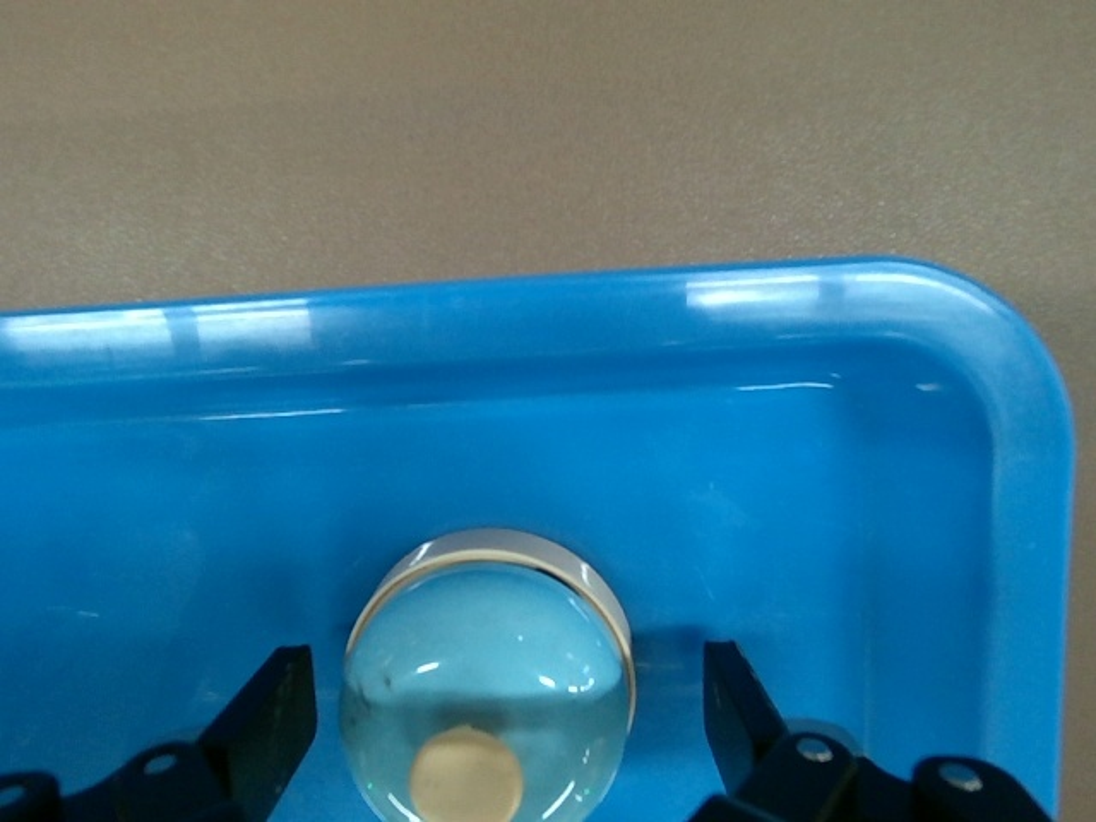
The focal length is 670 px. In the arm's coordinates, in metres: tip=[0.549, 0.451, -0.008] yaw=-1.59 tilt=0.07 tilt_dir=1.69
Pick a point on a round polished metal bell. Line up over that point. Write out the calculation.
Round polished metal bell: pixel (488, 675)
Spot straight below the gripper: (508, 654)
Gap right in the picture ≈ 0.002 m
Gap up in the picture ≈ 0.018 m (measured parallel to the ground, though from here the point appears below the landing spot)
Picture right, in the arm's axes = (cos(yaw), sin(yaw)) = (cos(-1.59), sin(-1.59)) = (-0.019, -1.000)
Picture up, in the arm's axes = (-sin(yaw), cos(yaw)) = (1.000, -0.019)
Move = gap right × picture right + gap up × picture up = 0.002 × (-0.019, -1.000) + 0.018 × (1.000, -0.019) = (0.018, -0.002) m
New position = tip + move = (0.549, 0.451) + (0.018, -0.002) = (0.567, 0.449) m
Length of the move = √(0.018² + (-0.002)²) = 0.018 m
Lined up before moving (within 0.02 m)? 0.018 < 0.02, so yes
